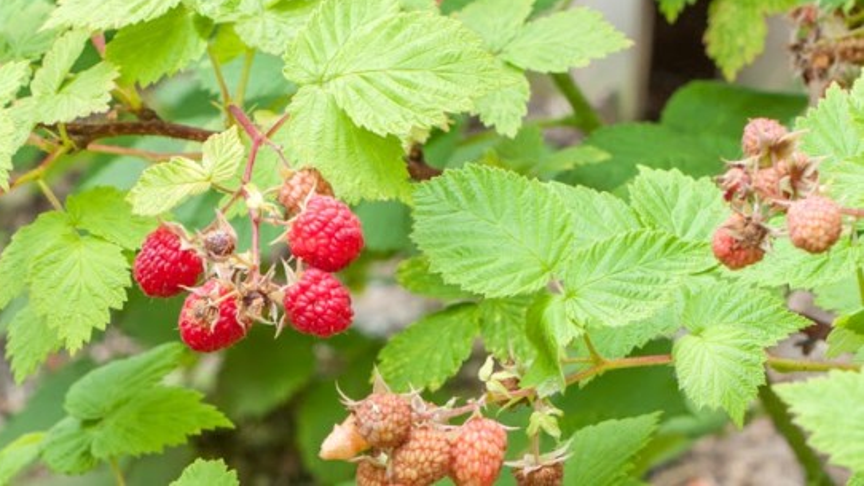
> What is the longest measurement of the cluster of raspberries at pixel (x=243, y=279)? A rough figure will do.
58mm.
> For the log: distance between the cluster of raspberries at pixel (x=243, y=279) and the ripe red raspberry at pixel (x=325, y=235)? A rough figure will do.
27mm.
> Ignore everything else; how wide is the ripe red raspberry at pixel (x=325, y=235)? A rough figure will do.
18mm.
> How far does the cluster of raspberries at pixel (x=243, y=279) lie from the point of view of this shot? A rough figure will do.
606mm.
